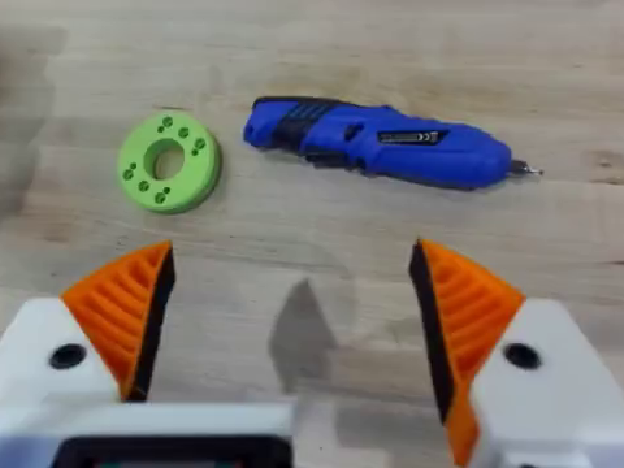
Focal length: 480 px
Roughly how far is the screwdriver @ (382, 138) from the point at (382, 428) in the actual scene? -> Best guess: 0.215 m.
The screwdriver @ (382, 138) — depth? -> Somewhere near 0.357 m.
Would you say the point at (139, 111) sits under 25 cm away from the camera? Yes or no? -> No
